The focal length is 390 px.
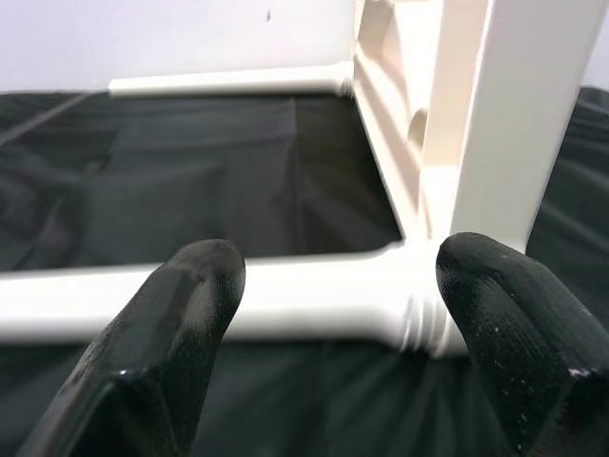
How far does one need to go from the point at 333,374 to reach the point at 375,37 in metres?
0.400

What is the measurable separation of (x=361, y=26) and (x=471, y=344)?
0.434 meters

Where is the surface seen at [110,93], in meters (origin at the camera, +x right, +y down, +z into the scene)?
(-0.305, -0.209, 0.587)

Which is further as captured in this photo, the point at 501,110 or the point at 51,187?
the point at 51,187

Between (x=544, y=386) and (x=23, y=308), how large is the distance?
176 mm

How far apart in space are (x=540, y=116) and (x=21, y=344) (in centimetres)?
21.1

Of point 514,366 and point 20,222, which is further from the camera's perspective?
point 20,222

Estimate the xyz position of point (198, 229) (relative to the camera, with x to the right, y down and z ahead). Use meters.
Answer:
(-0.067, 0.000, 0.234)

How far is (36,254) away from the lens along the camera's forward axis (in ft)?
0.685

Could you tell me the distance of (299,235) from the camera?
0.752 ft

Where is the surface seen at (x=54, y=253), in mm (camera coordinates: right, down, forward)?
(-140, 13, 210)

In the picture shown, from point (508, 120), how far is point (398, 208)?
11.9 centimetres

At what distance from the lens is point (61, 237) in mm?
225

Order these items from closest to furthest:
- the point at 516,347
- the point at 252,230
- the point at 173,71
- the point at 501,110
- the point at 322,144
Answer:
the point at 516,347
the point at 501,110
the point at 252,230
the point at 322,144
the point at 173,71

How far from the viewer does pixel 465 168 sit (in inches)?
5.60

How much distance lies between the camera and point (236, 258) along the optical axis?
3.76 inches

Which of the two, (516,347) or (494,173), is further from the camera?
(494,173)

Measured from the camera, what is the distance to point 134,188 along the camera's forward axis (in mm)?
286

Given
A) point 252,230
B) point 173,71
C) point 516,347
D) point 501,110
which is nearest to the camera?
point 516,347

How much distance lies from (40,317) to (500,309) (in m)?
0.162

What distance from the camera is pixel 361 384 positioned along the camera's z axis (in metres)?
0.140

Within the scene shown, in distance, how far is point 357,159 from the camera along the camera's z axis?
1.144 ft

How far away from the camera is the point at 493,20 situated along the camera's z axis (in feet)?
0.378
